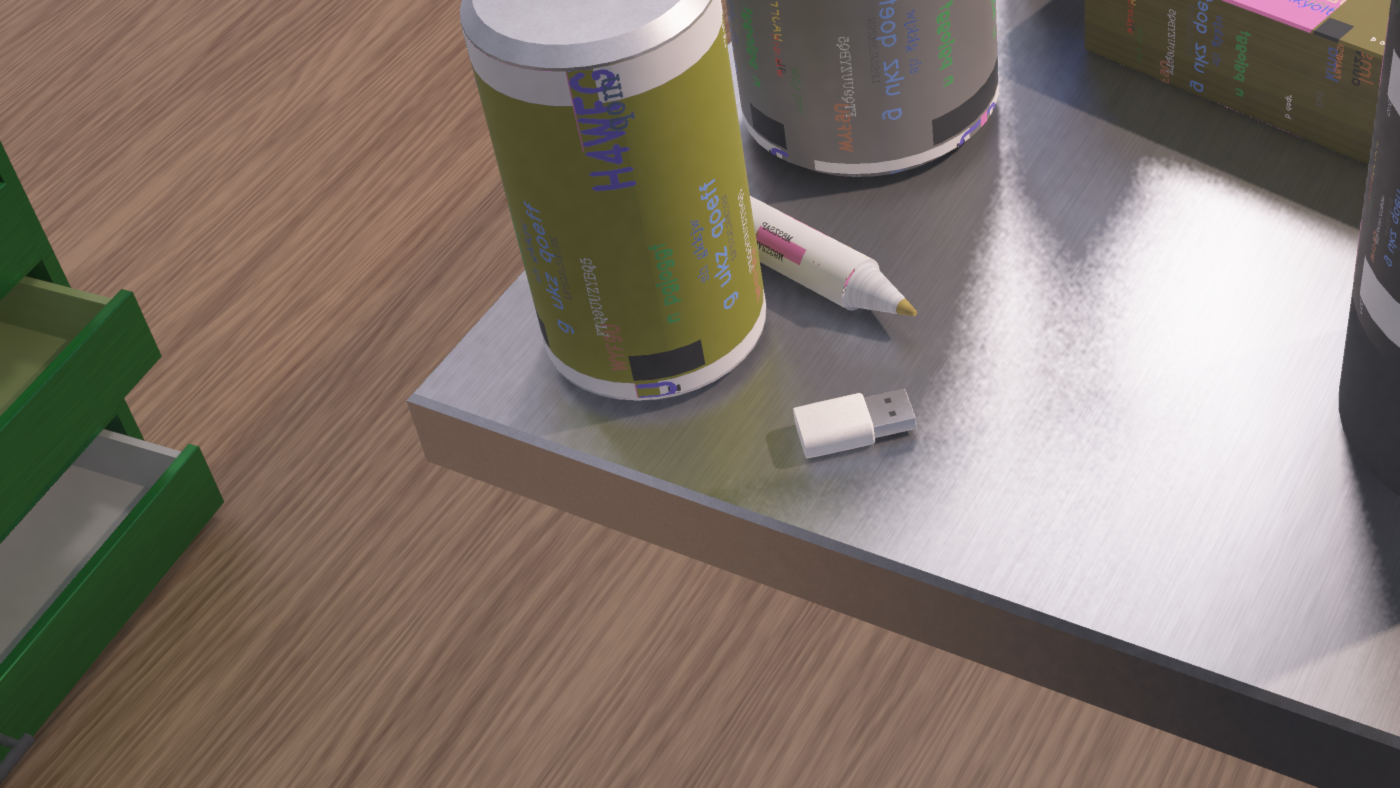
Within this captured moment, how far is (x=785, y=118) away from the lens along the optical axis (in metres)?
0.600

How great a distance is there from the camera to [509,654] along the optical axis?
1623 mm

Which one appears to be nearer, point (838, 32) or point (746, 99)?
point (838, 32)

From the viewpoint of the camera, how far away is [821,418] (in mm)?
527

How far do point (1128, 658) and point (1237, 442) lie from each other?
75 millimetres

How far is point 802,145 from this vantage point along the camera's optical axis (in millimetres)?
603

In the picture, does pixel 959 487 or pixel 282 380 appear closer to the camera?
pixel 959 487

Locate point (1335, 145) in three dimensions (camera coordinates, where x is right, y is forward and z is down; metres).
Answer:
(0.193, 0.587, -0.075)

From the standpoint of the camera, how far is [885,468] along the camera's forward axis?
522mm

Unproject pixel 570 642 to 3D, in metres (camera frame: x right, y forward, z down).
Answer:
(-0.109, 1.624, 0.208)

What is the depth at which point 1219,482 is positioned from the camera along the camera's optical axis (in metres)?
0.502

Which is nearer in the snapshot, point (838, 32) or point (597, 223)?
point (597, 223)

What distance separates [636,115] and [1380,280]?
18.4 cm

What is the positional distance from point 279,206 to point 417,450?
440 mm

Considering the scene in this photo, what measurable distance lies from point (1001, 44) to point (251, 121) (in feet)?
5.614

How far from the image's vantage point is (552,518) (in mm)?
1727

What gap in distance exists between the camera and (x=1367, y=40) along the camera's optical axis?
1.843ft

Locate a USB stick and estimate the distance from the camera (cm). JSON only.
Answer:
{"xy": [852, 421], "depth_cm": 52.4}
